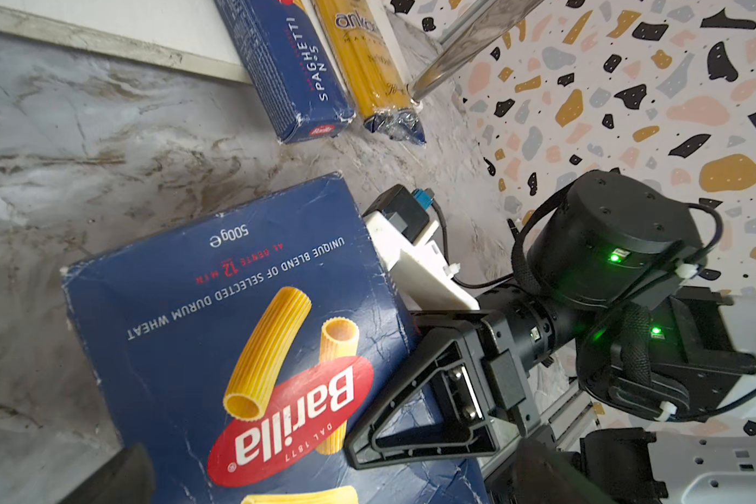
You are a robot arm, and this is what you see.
L/R of the wide Barilla box located at (263, 12) w.r.t. gripper: left
forward gripper travel left to the wide Barilla box located at (263, 12) (centimetres): 26.6
